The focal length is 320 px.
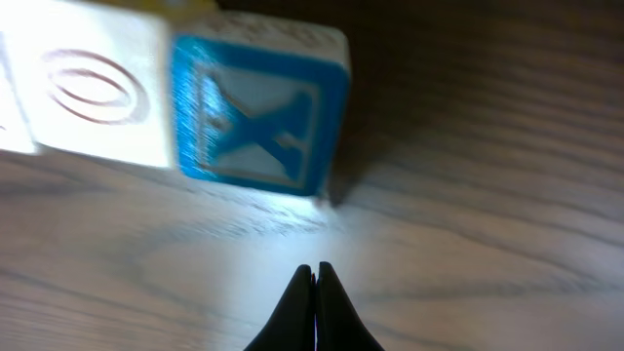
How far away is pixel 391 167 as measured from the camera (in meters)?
0.10

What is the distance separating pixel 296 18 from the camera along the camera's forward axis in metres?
0.07

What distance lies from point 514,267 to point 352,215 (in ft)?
0.21

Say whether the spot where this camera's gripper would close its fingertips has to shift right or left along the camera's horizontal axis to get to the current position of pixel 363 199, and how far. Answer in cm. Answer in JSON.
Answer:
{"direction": "right", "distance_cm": 1.8}

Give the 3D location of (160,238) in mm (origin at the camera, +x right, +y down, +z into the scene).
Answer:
(-57, 25, 120)

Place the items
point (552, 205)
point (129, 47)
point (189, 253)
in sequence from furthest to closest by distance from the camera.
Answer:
point (189, 253), point (552, 205), point (129, 47)

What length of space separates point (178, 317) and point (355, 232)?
9.8 cm

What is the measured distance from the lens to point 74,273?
0.450 feet

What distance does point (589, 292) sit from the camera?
118 millimetres

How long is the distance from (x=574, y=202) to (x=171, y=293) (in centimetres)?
15.5

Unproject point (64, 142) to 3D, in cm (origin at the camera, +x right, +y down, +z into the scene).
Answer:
(-4.8, -0.6, 6.2)

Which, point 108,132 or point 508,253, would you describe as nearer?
point 108,132

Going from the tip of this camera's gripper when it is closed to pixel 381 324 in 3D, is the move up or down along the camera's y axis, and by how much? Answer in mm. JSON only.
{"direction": "down", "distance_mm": 31}

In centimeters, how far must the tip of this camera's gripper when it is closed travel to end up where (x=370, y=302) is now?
4.8

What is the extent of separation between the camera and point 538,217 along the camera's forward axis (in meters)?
0.10

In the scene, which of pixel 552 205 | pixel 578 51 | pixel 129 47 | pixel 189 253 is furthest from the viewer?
pixel 189 253

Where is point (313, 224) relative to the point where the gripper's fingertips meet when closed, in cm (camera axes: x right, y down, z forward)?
(0.2, -1.7, 1.6)

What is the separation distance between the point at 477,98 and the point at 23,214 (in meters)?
0.16

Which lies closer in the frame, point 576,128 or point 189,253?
point 576,128

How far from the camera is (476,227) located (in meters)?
0.10

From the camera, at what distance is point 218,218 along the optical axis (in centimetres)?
11.2

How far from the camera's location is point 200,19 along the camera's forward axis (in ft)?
0.20

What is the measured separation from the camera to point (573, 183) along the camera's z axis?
0.307 ft

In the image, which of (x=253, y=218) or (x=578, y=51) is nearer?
(x=578, y=51)

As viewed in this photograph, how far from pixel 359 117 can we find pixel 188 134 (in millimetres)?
47

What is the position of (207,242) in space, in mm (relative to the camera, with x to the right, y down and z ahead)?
(-38, 26, 119)

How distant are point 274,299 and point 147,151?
0.306 ft
